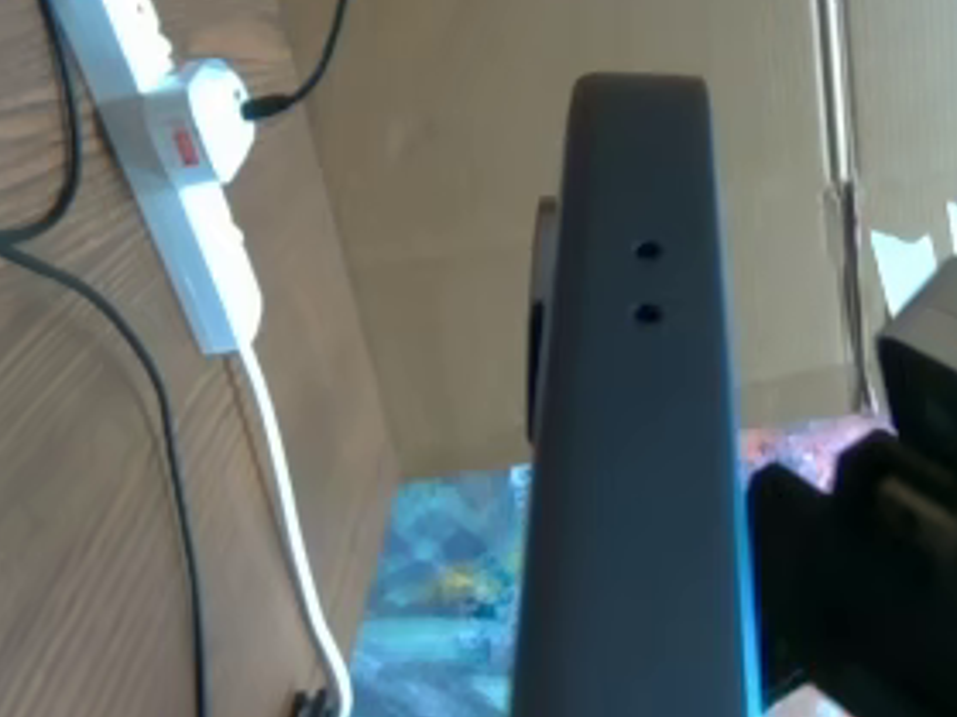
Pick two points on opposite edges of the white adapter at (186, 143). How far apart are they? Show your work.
Physical span ~ 6.3 cm
Edge pixels: (126, 170), (245, 118)
Span in pixels = sqrt((245 - 126)**2 + (170 - 118)**2) = 130 px
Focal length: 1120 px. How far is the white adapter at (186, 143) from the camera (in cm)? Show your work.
Depth = focal length * physical span / span in pixels = 1120 * 6.3 / 130 = 54.3 cm
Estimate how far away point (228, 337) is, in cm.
60.2
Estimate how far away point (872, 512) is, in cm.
24.8
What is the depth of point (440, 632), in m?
1.124
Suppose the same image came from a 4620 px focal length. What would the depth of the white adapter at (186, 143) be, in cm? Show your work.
Depth = focal length * physical span / span in pixels = 4620 * 6.3 / 130 = 223.9 cm
